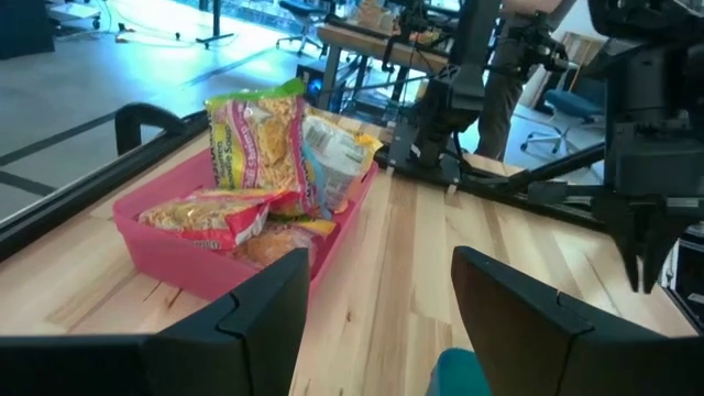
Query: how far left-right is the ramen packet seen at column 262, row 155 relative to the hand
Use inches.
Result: Left by 4.0 inches
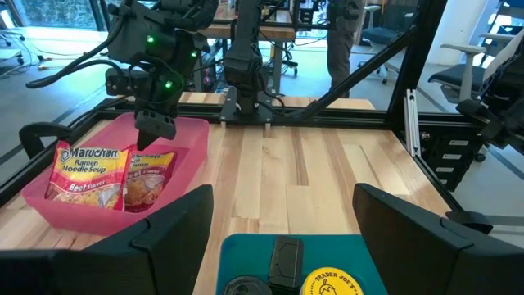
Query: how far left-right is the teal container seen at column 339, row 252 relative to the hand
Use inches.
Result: Right by 3.1 inches
